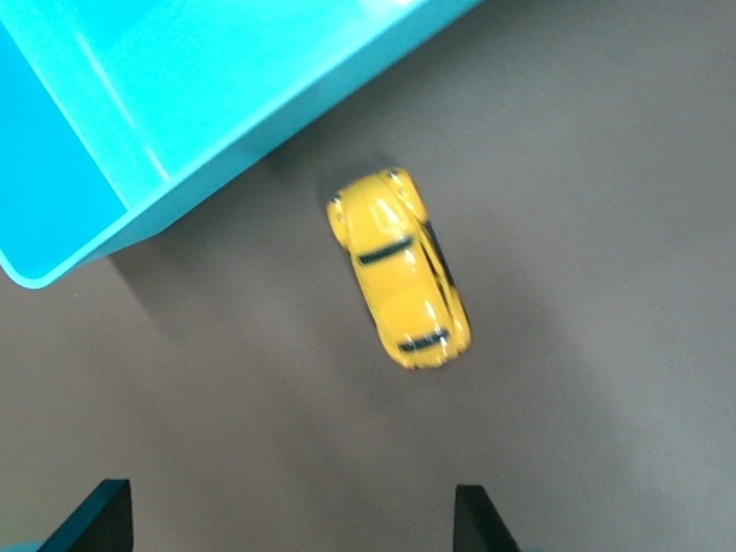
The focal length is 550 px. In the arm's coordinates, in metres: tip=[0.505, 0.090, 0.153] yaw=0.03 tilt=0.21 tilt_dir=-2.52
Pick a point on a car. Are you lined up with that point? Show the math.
Car: pixel (378, 220)
Where the gripper would land: (359, 358)
Gap right in the picture ≈ 0.014 m
Gap up in the picture ≈ 0.081 m
Picture right, in the arm's axes = (cos(yaw), sin(yaw)) = (cos(0.03), sin(0.03)) = (1.000, 0.030)
Picture up, in the arm's axes = (-sin(yaw), cos(yaw)) = (-0.030, 1.000)
Move = gap right * picture right + gap up * picture up = 0.014 * (1.000, 0.030) + 0.081 * (-0.030, 1.000) = (0.012, 0.081) m
Goal = tip + move = (0.505, 0.090) + (0.012, 0.081) = (0.517, 0.171) m
Distance to move = sqrt(0.012^2 + 0.081^2) = 0.082 m
Lined up (within 0.02 m)? 0.082 >= 0.02, so no
